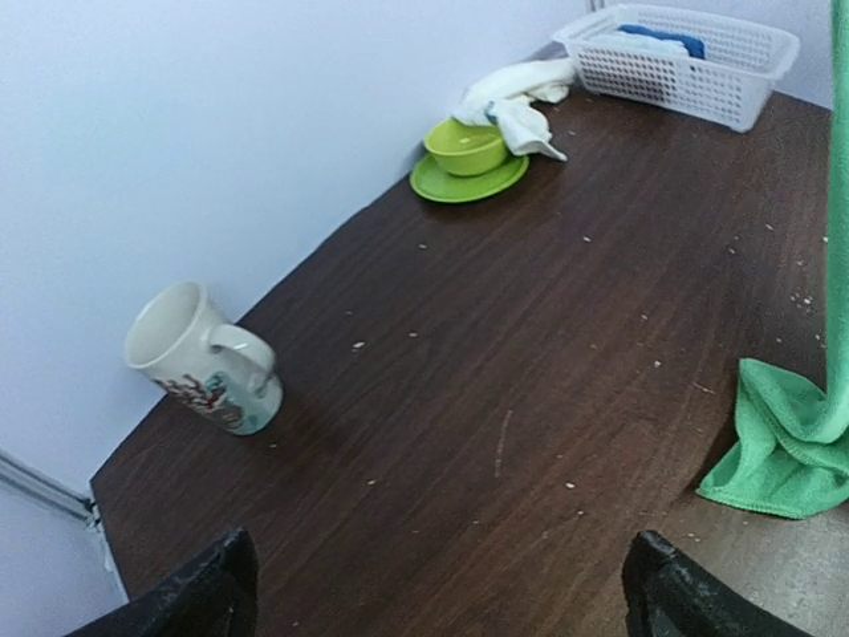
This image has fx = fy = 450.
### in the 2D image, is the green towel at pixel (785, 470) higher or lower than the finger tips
higher

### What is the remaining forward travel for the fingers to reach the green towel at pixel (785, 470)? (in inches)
4.7 inches

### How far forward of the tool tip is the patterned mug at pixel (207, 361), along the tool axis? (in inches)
8.5 inches

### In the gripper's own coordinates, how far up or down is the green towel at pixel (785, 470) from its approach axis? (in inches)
4.0 inches down

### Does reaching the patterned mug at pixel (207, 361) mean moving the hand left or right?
left

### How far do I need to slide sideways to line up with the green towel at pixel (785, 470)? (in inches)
9.7 inches to the right

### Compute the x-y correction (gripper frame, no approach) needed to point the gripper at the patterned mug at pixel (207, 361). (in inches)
7.2 inches to the left and 2.6 inches down

